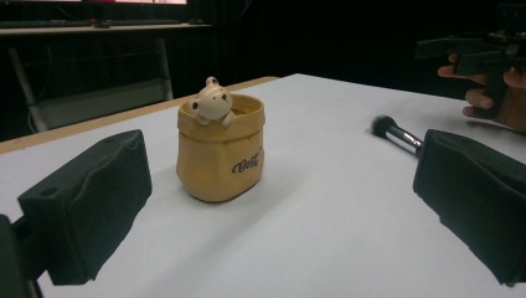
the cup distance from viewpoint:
21.8 centimeters
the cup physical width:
7.3 centimeters
